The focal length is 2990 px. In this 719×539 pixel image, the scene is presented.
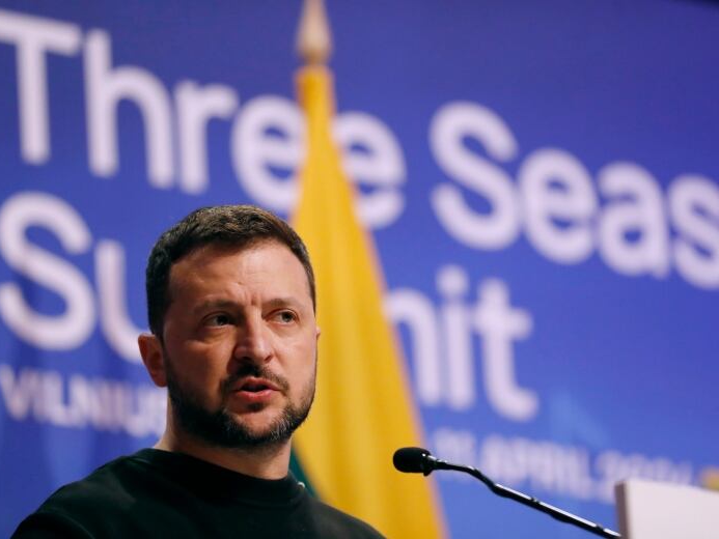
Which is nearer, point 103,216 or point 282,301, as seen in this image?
point 282,301

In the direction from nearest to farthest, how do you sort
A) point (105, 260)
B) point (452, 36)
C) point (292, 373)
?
point (292, 373) < point (105, 260) < point (452, 36)

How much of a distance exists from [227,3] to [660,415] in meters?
2.03

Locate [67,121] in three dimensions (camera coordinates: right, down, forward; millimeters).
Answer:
(-822, -417, 8441)

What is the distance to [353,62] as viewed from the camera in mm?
9719

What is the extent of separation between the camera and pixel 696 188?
1070 cm

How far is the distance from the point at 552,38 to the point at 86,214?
2.82 meters

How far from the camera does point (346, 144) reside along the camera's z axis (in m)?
9.46

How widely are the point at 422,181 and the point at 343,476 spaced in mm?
1064

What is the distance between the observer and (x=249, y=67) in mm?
9295

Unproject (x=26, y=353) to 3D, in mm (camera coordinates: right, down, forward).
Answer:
(-881, 224, 7913)

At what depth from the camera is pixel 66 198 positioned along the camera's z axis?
27.2 feet

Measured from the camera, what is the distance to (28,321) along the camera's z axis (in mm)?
7991

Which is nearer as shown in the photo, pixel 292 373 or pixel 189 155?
pixel 292 373

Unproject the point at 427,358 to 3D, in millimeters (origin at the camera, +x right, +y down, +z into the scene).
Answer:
(212, 275, 9283)

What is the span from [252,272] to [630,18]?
555 centimetres

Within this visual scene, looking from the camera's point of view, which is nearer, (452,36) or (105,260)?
(105,260)

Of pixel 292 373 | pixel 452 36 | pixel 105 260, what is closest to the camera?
pixel 292 373

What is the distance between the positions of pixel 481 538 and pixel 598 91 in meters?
2.19

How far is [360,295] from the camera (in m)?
9.40

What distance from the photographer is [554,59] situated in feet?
34.8

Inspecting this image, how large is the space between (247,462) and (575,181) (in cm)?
469

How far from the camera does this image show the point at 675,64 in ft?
36.3
